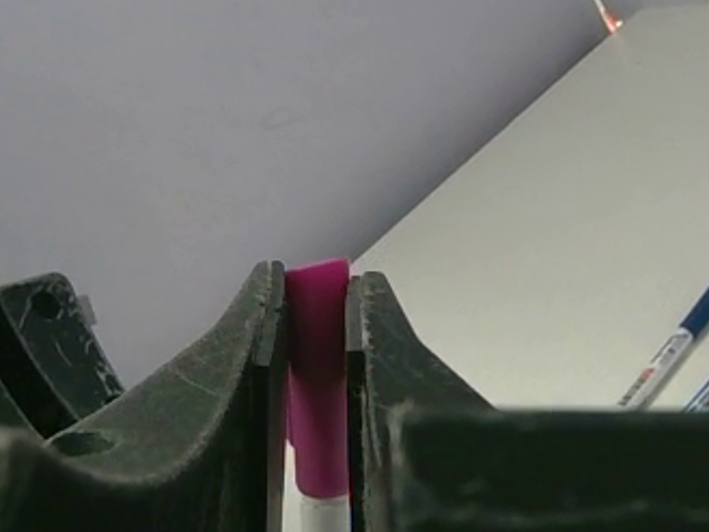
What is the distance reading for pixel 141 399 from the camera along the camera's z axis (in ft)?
0.297

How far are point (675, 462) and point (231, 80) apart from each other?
0.784 metres

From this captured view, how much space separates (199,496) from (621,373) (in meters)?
0.473

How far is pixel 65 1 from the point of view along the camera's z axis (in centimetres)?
70.8

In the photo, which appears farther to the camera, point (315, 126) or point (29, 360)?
point (315, 126)

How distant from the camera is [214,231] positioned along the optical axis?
81.3 centimetres

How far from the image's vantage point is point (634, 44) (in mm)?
827

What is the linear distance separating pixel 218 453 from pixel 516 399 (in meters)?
0.488

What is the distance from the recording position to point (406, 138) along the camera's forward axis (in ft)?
2.870

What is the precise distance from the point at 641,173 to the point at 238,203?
37.3 cm

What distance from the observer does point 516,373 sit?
22.15 inches

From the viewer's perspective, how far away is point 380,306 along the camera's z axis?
0.122m

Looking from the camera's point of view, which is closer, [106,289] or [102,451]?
[102,451]

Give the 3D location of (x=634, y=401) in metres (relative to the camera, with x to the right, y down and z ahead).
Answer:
(0.155, 0.074, 0.476)

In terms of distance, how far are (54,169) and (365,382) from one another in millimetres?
702

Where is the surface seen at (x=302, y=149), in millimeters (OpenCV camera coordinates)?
(-51, -116, 831)

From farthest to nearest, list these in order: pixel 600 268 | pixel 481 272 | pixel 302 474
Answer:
pixel 481 272 → pixel 600 268 → pixel 302 474

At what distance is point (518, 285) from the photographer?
0.637 meters

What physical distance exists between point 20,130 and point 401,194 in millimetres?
378

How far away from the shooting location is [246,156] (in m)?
0.809

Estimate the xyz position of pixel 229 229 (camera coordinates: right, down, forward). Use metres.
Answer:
(-0.120, -0.036, 0.819)

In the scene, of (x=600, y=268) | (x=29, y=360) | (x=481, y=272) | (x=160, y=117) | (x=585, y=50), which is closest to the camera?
(x=29, y=360)

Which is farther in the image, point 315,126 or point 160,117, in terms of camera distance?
point 315,126
